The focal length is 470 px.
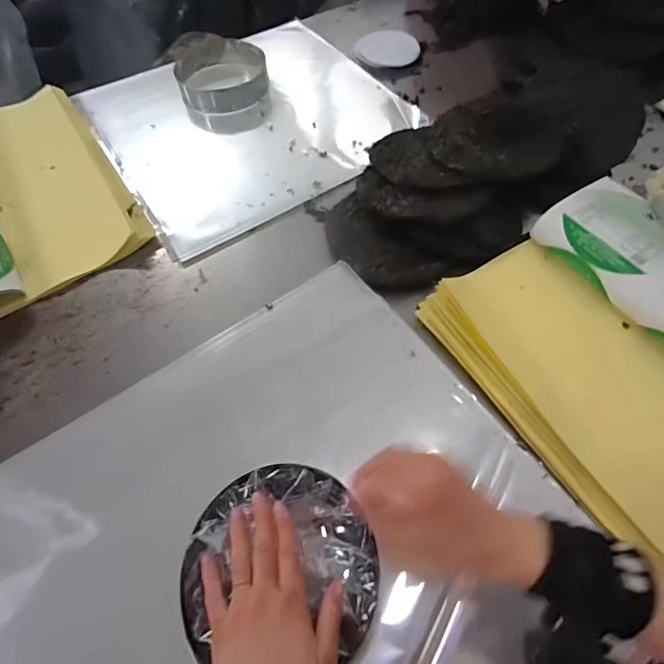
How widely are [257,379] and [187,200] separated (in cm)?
34.6

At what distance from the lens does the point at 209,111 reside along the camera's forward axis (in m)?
0.875

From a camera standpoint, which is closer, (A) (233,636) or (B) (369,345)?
(A) (233,636)

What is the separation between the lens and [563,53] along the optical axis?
0.736 m

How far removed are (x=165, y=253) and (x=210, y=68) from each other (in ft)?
1.550

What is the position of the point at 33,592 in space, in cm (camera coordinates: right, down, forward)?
(-31.9, 27.3, 55.1)

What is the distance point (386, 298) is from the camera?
662 millimetres

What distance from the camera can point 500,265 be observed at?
2.117 feet

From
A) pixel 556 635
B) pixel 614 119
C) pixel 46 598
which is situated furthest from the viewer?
pixel 614 119

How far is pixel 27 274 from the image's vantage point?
708 millimetres

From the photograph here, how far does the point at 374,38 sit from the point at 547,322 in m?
0.749

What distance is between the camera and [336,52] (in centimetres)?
92.8

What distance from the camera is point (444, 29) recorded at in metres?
0.992

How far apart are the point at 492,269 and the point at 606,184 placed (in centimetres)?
23.2

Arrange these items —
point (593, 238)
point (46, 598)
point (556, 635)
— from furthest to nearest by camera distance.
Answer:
point (593, 238) > point (46, 598) > point (556, 635)

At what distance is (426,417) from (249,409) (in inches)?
8.72

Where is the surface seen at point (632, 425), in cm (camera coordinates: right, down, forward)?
(38.6, 11.5, 60.4)

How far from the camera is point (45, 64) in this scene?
2122 millimetres

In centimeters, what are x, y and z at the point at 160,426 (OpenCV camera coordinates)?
(-21.4, 11.4, 61.4)

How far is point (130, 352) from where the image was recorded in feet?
2.089

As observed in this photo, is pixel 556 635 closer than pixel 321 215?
Yes

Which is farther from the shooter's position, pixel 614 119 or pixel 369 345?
pixel 614 119

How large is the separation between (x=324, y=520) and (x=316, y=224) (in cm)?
42.8
